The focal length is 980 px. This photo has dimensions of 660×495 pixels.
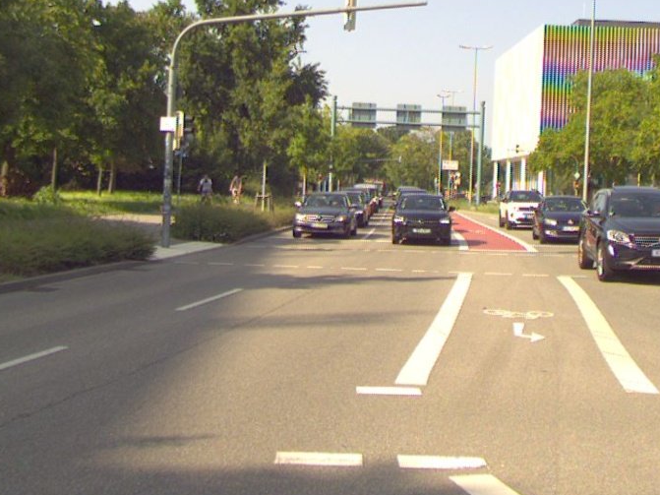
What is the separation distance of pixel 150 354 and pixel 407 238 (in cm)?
2114

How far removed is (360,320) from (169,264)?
8.14m

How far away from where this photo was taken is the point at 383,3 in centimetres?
2208

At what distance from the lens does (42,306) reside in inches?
473

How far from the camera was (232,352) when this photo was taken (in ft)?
29.3

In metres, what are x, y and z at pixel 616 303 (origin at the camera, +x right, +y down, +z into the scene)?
(3.97, 0.73, 13.82)

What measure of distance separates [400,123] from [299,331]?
60.9 m

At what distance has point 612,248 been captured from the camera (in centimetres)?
1721

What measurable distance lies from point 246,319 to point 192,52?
68.9 meters

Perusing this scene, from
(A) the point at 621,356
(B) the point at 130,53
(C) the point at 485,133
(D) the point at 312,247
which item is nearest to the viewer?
(A) the point at 621,356

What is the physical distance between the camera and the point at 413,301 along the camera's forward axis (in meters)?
13.5

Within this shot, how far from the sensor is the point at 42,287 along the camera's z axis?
14.2 m

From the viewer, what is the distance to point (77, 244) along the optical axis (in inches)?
662

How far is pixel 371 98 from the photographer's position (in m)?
70.2

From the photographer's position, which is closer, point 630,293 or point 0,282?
point 0,282

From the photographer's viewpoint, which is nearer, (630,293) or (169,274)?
(630,293)

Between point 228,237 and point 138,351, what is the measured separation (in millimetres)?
17550

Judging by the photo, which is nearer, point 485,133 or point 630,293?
point 630,293

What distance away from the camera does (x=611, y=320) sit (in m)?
11.9

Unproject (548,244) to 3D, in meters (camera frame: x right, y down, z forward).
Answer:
(6.15, -0.11, 27.89)

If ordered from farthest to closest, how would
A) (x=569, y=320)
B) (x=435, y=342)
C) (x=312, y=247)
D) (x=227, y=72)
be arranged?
(x=227, y=72) → (x=312, y=247) → (x=569, y=320) → (x=435, y=342)

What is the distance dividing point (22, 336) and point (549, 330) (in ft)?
18.4

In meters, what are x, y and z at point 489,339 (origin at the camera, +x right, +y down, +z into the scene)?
(1.62, 0.90, 10.13)
